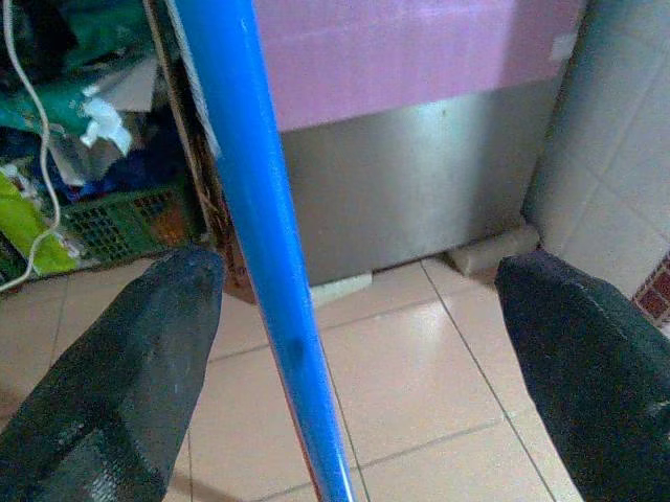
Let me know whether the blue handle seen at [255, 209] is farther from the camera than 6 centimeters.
Yes.

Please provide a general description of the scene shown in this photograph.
A blue pole stands diagonally between two dark gripper fingers above a floor of light-coloured tiles. Behind it are a pink panel above a grey metallic surface, with a tiled wall to the right. On the left, a green crate and assorted cluttered items are visible, along with a pale cable.

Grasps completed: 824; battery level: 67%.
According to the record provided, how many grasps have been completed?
A total of 824 grasps have been completed.

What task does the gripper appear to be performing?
The gripper appears to be positioned to grasp the blue pole.

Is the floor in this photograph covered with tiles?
Yes, the floor is covered with light-coloured tiles.

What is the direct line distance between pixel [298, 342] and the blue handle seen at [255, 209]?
Around 6.3 centimeters.

